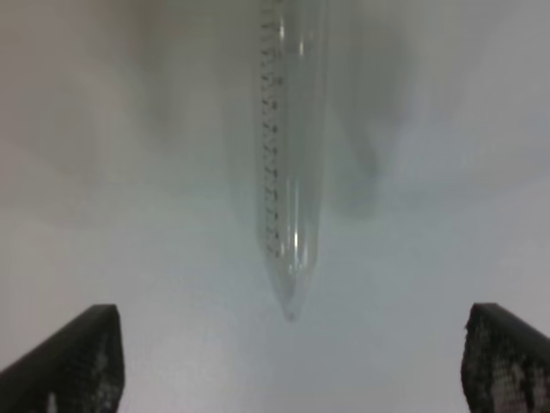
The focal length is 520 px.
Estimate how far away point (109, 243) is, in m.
0.164
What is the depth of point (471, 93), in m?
0.151
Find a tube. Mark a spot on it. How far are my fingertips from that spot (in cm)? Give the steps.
Where the fingertips would meet: at (287, 337), depth ≈ 12.0 cm
Tube: at (292, 171), depth ≈ 15.8 cm
Ahead = object depth - fingertip depth = 15.8 - 12.0 = 3.8 cm
Right of the fingertips ≈ 0.2 cm
Down from the fingertips ≈ -4.1 cm
Straight-line distance = sqrt(ahead^2 + right^2 + down^2) = sqrt(3.8^2 + 0.2^2 + (-4.1)^2) = 5.6 cm
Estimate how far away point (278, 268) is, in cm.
16.9
